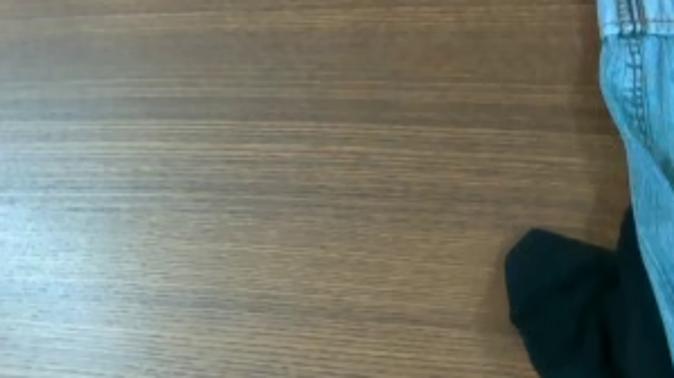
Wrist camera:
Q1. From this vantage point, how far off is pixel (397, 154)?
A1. Roughly 37.9 centimeters.

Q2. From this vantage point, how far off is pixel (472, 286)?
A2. Roughly 35.8 centimeters.

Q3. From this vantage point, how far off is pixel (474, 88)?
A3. Roughly 38.0 centimeters.

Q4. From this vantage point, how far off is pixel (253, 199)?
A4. Roughly 38.6 centimeters.

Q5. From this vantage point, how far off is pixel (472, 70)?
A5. Roughly 38.2 centimeters.

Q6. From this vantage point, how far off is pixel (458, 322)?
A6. Roughly 35.5 centimeters.

